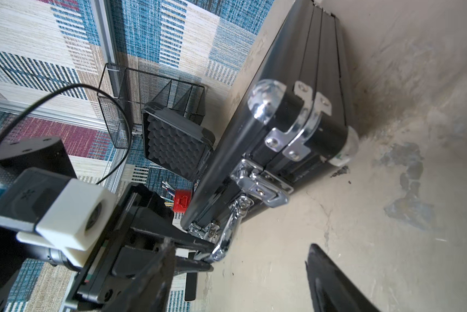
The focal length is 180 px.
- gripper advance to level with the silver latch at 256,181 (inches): 2.0
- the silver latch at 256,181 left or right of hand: right
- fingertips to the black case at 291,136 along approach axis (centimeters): 3.4
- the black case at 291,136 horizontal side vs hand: right
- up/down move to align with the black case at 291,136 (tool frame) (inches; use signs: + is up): 1.8
